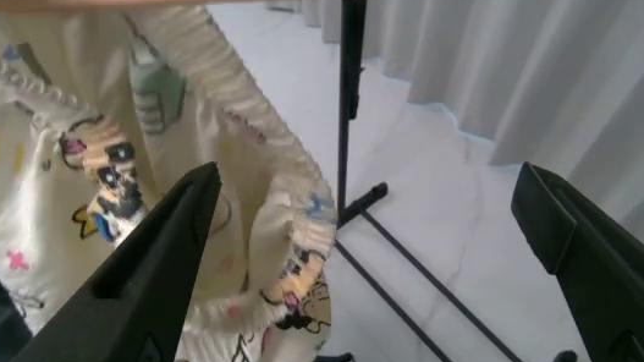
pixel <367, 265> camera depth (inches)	46.8
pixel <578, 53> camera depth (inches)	40.5
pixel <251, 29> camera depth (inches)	74.9
